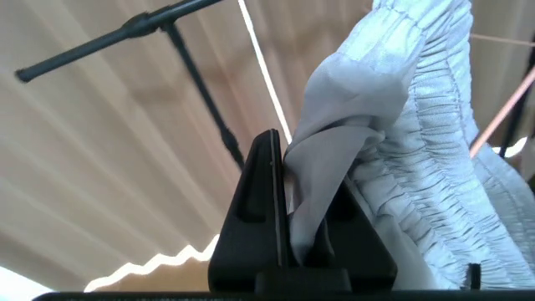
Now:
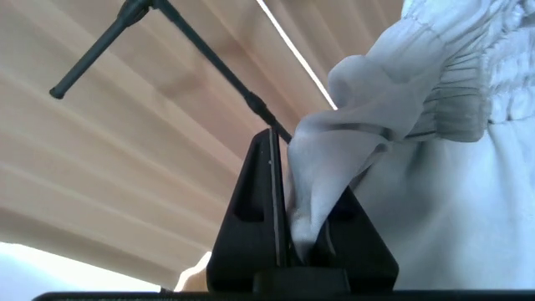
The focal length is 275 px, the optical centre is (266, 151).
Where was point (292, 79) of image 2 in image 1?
[265, 118]
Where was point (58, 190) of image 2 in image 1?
out of view
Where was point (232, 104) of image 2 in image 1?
[202, 127]
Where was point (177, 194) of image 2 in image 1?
[118, 200]
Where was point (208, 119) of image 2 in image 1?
[174, 134]
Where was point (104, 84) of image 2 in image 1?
[75, 74]
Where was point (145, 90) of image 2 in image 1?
[117, 91]
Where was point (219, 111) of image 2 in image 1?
[187, 130]
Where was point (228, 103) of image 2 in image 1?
[199, 124]
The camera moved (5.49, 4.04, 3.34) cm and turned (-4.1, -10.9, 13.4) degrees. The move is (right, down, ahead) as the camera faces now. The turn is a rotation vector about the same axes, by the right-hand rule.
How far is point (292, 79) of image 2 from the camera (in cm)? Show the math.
Match in image 1: (265, 118)
Lens distortion: small
Corrected for the turn = (265, 118) rotated by (4.1, 10.9, -13.4) degrees = (307, 92)
Disparity in x = 307 - 292 = 15 px
Pixels from centre = 307 - 266 = 41 px
Depth = (focal length × move right - pixels from centre × move ahead) / disparity = (275 × 5.49 - 41 × 3.34) / 15 = (1509.75 - 136.94) / 15 = 1372.81 / 15 = 91.5 cm
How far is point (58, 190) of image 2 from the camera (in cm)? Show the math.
Match in image 1: out of view, so can't triangulate
Depth ≈ 106.4 cm
